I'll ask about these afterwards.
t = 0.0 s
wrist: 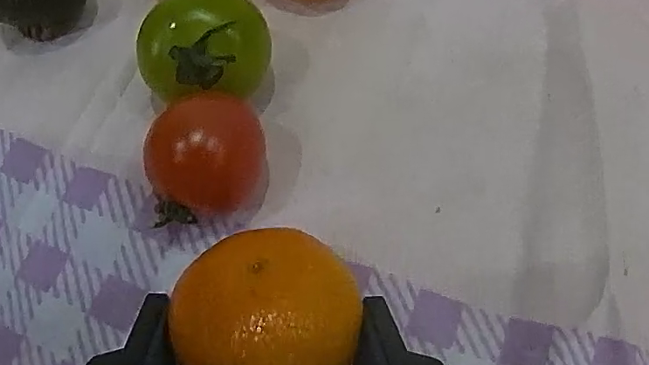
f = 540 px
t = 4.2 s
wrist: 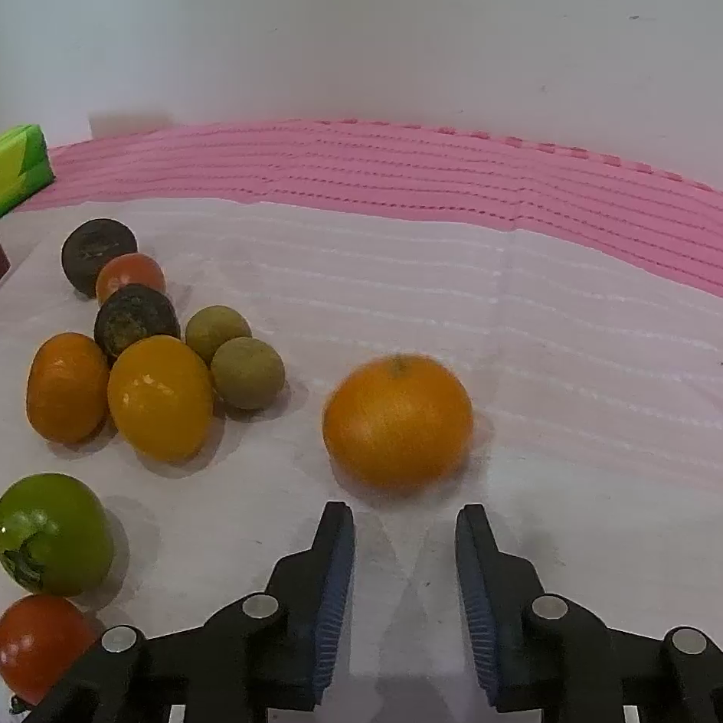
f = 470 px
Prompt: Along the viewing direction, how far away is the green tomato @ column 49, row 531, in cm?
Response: 9.1 cm

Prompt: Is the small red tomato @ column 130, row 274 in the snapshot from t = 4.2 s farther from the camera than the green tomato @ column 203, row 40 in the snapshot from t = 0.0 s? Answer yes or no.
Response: yes

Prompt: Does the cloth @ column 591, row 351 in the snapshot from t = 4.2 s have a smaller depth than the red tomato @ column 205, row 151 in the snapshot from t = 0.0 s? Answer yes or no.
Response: no

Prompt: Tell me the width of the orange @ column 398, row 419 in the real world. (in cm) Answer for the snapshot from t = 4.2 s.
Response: 3.9 cm

